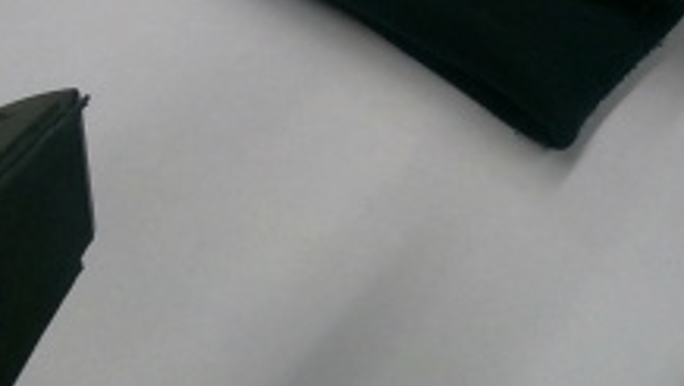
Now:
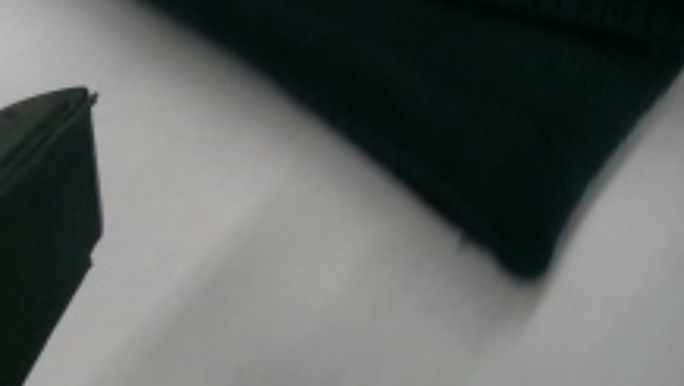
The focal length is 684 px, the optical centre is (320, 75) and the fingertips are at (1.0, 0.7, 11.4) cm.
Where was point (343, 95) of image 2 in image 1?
[437, 37]
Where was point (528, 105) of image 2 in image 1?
[563, 41]
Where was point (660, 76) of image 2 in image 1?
[653, 25]
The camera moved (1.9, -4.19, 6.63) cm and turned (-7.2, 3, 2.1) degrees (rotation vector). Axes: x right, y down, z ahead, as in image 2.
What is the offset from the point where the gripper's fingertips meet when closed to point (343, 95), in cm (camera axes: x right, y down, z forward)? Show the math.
Same point in image 1: (437, 37)
Lens distortion: small
With the camera's turn undone = (437, 37) rotated by (7.2, -3, -2.1) degrees = (399, -53)
Parallax in y = -53 − 95 = -148 px
Pixels from centre = -53 − 75 = -128 px
Depth = (focal length × move down − pixels from centre × move ahead) / parallax = (684 × (-4.19) − (-128) × 6.63) / (-148) = (-2865.96 − (-848.64)) / (-148) = -2017.32 / (-148) = 13.6 cm
Right of the camera = (x − centre x) × depth / focal length = (343 − 320) × 13.6 / 684 = 0.5 cm
Down from the camera = (y − centre y) × depth / focal length = (95 − 75) × 13.6 / 684 = 0.4 cm
From the fingertips = (right, down, depth) − fingertips = (0.5, 0.4, 13.6) − (1.0, 0.7, 11.4) = (-0.5, -0.3, 2.2) cm
Between the fingers? no
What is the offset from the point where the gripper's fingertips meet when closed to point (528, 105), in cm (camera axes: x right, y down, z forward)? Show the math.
Same point in image 1: (563, 41)
Lens distortion: small
With the camera's turn undone = (563, 41) rotated by (7.2, -3, -2.1) degrees = (524, -53)
Parallax in y = -53 − 105 = -158 px
Pixels from centre = -53 − 75 = -128 px
Depth = (focal length × move down − pixels from centre × move ahead) / parallax = (684 × (-4.19) − (-128) × 6.63) / (-158) = (-2865.96 − (-848.64)) / (-158) = -2017.32 / (-158) = 12.8 cm
Right of the camera = (x − centre x) × depth / focal length = (528 − 320) × 12.8 / 684 = 3.9 cm
Down from the camera = (y − centre y) × depth / focal length = (105 − 75) × 12.8 / 684 = 0.6 cm
From the fingertips = (right, down, depth) − fingertips = (3.9, 0.6, 12.8) − (1.0, 0.7, 11.4) = (2.9, -0.1, 1.4) cm
Between the fingers? maybe
